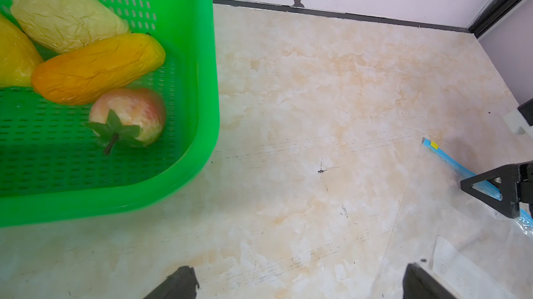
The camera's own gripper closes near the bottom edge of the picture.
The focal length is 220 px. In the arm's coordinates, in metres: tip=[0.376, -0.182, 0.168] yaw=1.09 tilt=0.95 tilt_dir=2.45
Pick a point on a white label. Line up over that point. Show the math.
White label: at (486, 295)
Going straight down, the gripper lands at: (253, 273)
Offset right in the picture: about 0.325 m
Offset up in the picture: about -0.031 m
Picture right, in the arm's axes = (cos(yaw), sin(yaw)) = (cos(1.09), sin(1.09)) = (0.462, 0.887)
Picture up, in the arm's axes = (-sin(yaw), cos(yaw)) = (-0.887, 0.462)
Move = offset right * picture right + offset up * picture up = 0.325 * (0.462, 0.887) + (-0.031) * (-0.887, 0.462) = (0.178, 0.274) m
Target = tip + move = (0.376, -0.182) + (0.178, 0.274) = (0.554, 0.092) m
Length of the move = sqrt(0.178^2 + 0.274^2) = 0.327 m
Lined up before the move (within 0.02 m)? 0.327 >= 0.02, so no
